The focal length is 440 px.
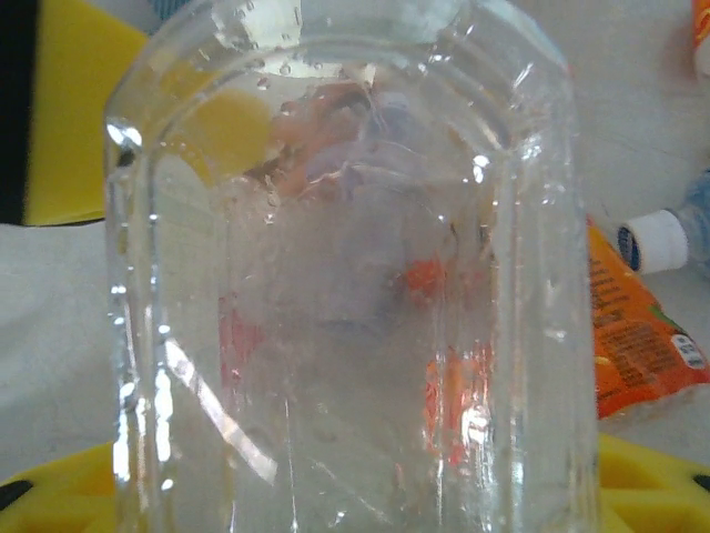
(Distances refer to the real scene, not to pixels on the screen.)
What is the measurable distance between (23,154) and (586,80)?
1.169 feet

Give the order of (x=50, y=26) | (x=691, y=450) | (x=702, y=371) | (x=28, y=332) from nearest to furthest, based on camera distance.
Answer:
(x=50, y=26)
(x=702, y=371)
(x=691, y=450)
(x=28, y=332)

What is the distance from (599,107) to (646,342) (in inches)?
8.00

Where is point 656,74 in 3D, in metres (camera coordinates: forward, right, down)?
(0.310, 0.220, -0.138)

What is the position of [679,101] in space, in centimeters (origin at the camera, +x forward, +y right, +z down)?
(29.5, 22.5, -11.3)

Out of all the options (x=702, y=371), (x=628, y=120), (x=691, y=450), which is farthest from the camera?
(x=628, y=120)

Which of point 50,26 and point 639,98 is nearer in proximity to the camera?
point 50,26

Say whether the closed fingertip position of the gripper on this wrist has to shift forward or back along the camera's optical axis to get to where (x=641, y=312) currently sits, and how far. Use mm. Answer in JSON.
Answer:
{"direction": "forward", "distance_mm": 97}

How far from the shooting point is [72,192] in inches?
4.19

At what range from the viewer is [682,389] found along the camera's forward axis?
0.174 metres

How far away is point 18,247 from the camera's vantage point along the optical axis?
430mm

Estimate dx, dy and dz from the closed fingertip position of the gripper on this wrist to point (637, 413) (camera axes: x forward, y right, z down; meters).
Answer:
(0.131, 0.147, 0.040)

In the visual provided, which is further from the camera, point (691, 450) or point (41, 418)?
point (41, 418)

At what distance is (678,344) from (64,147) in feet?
0.752

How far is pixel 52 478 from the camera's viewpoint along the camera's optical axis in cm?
6.3

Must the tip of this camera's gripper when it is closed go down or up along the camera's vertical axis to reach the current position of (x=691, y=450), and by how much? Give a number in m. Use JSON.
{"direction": "down", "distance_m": 0.054}

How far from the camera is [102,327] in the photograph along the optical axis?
35.2cm

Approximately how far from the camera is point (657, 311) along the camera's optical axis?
0.633 feet

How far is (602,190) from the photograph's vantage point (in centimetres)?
28.3

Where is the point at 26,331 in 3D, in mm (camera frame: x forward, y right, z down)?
(374, -281, 55)

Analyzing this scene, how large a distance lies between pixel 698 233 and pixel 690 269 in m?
0.042

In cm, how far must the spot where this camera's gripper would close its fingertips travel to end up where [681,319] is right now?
23.1

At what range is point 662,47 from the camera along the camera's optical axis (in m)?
0.318

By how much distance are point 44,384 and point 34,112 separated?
32.0cm

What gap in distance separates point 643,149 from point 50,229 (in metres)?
0.513

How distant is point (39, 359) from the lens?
35.5 centimetres

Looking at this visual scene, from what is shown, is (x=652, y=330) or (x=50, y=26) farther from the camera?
(x=652, y=330)
